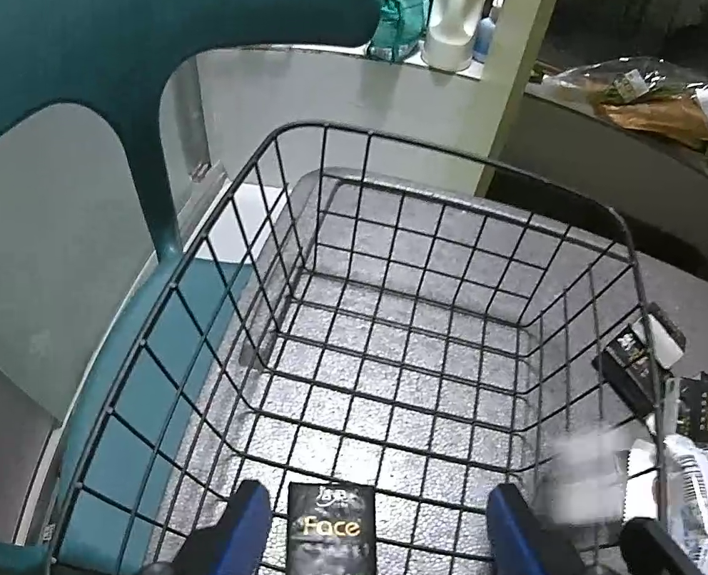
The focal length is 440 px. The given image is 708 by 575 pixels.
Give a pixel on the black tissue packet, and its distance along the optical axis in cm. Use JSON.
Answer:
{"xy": [332, 543], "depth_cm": 18.7}

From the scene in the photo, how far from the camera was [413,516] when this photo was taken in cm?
22.1

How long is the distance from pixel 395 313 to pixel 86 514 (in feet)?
0.895

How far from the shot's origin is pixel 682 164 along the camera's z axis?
2.438 feet

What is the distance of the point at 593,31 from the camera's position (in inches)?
29.39

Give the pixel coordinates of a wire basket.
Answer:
(267, 173)

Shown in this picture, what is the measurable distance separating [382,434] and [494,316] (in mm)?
128

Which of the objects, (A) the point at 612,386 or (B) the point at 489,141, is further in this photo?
(B) the point at 489,141

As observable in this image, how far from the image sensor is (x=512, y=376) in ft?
0.930

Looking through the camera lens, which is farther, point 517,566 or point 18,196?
point 18,196

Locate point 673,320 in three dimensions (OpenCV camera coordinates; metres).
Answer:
(0.299, 0.017, 0.334)

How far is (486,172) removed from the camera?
1.691ft

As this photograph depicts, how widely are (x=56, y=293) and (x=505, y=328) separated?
0.721m

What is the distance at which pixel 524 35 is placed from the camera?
391mm

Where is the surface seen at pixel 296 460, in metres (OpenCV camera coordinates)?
(-0.034, 0.099, 0.238)

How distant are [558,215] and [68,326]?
41.46 inches

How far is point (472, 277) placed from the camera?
0.336m

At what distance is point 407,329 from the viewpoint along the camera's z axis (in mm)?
300

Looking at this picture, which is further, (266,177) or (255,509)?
(266,177)
